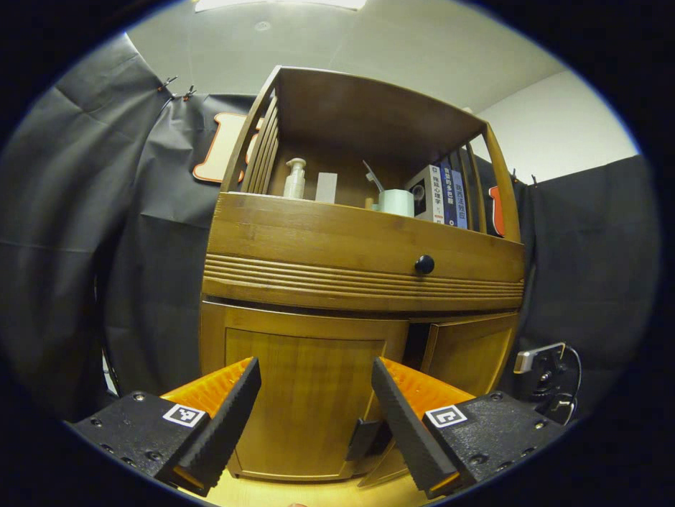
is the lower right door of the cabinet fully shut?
no, the lower right door is slightly open.
Calculate the distance from the dark knob at pixel 424,265 to the spot at pixel 300,370. [mm]
222 mm
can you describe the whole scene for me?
a wooden cabinet stands in front of the gripper, with an open shelf on top, a drawer in the middle and doors below. the shelf holds a pump bottle, a pale green cup-like container and some books, among other small things. dark cloth hangs on both sides of the cabinet, under a pale ceiling.
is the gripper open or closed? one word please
open
How far is the cup at pixel 396,201 from where the picture was taken, in mm?
453 mm
Find the distance between the dark knob at pixel 424,265 and the camera. [mm]
282 mm
